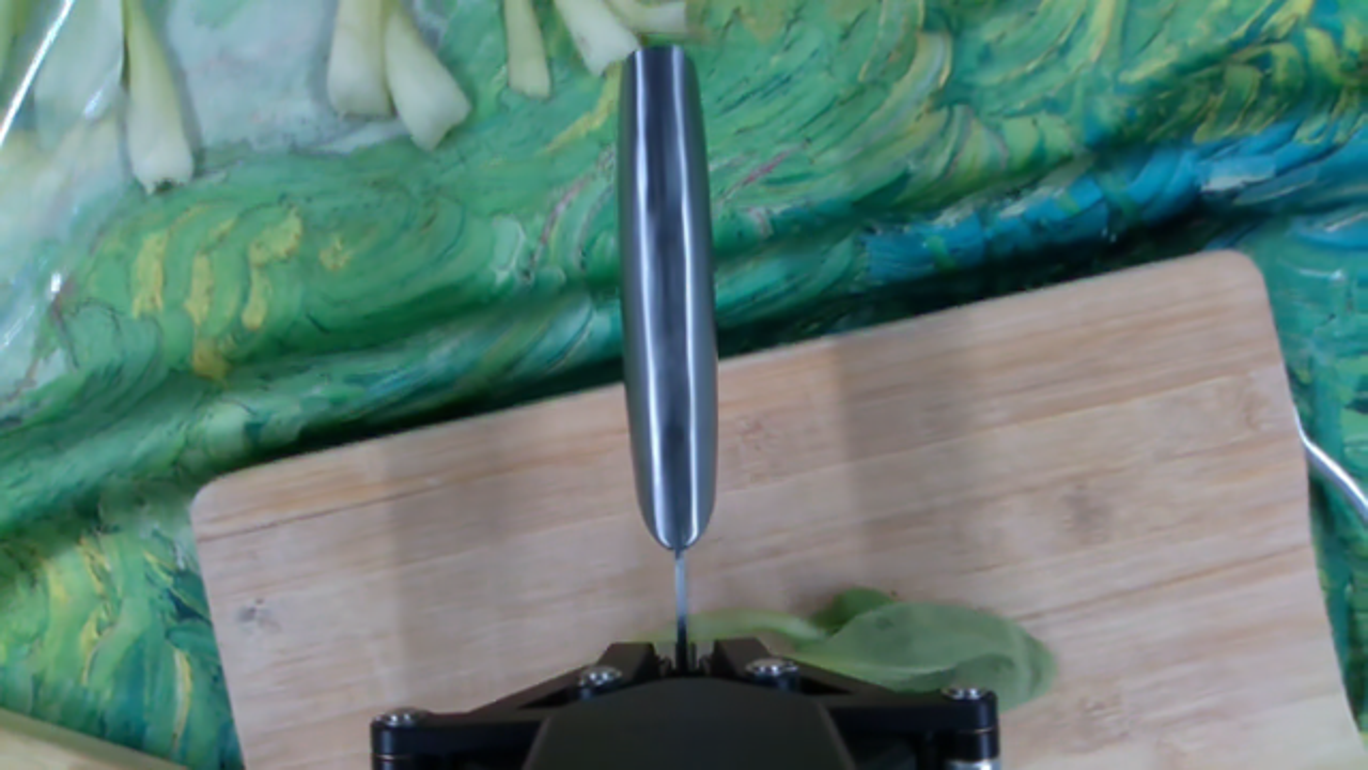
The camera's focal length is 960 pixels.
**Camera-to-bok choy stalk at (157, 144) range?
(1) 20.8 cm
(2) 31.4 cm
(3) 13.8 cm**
2

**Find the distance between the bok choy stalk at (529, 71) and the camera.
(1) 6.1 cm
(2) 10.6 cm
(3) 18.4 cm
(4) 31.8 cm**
4

